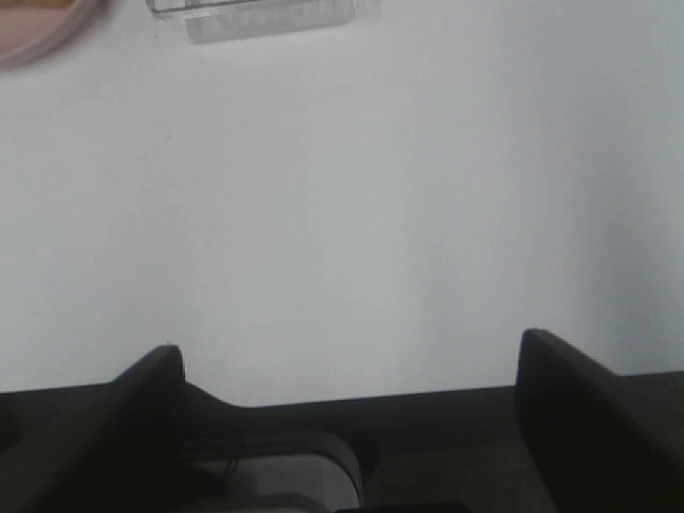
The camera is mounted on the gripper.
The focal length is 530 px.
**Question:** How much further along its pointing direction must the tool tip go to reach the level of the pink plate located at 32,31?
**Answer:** 32.6 cm.

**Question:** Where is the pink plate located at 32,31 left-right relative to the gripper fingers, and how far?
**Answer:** Left 22.0 cm.

